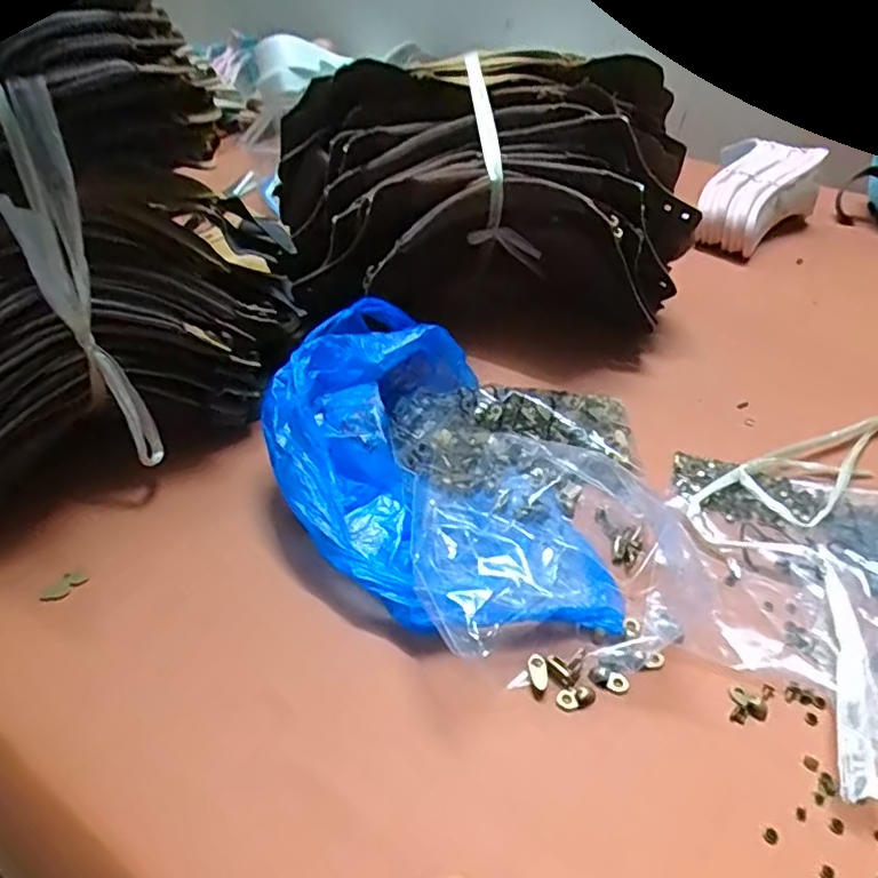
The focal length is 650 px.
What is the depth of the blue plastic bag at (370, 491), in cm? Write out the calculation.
Endpoints: (368, 298), (432, 631)
Actual size ≈ 19.8 cm
Size in the image = √((432 - 368)² + (631 - 298)²) = 339 px
Distance = focal length · actual size / size in the image = 650 · 19.8 / 339 = 38.0 cm
